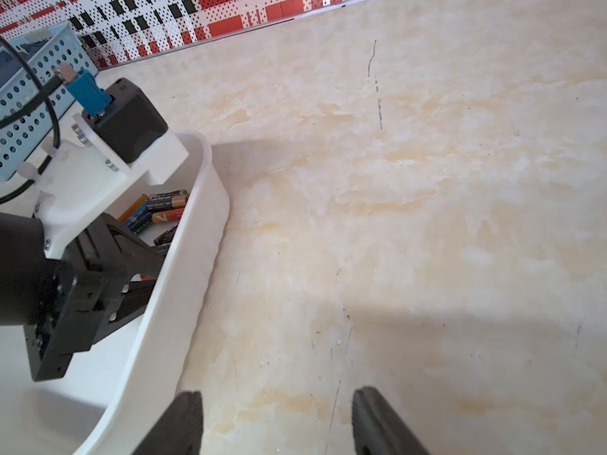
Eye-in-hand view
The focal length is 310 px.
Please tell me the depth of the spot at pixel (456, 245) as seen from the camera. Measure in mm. about 224 mm
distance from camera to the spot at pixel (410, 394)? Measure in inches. about 7.2 in
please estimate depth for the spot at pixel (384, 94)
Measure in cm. about 33.0 cm
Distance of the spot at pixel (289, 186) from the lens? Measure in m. about 0.293 m
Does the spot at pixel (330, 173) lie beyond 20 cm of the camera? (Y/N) Y
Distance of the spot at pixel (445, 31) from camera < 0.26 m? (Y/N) N
